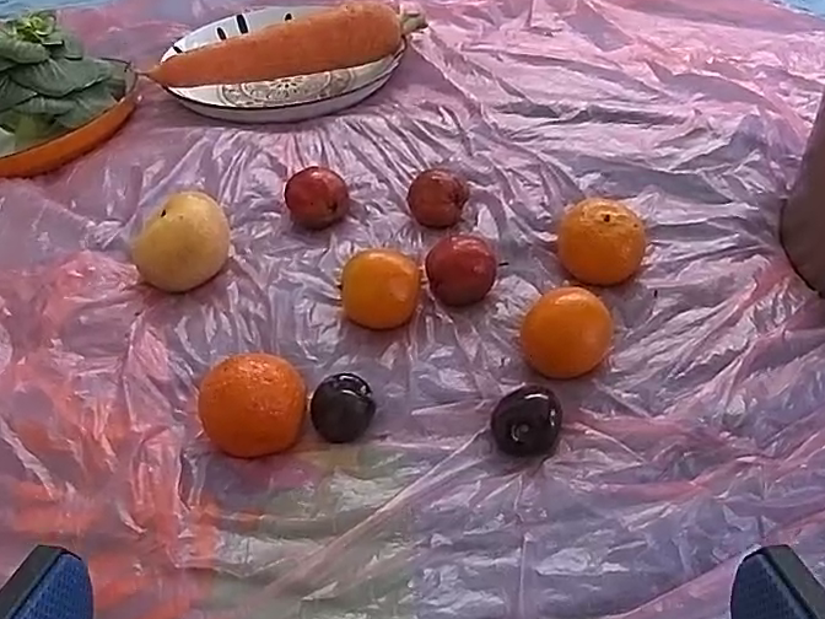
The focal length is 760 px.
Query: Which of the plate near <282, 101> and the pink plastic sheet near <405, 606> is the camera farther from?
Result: the plate
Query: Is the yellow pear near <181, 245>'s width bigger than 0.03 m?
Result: yes
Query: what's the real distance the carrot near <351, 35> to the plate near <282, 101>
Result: 0.073 m
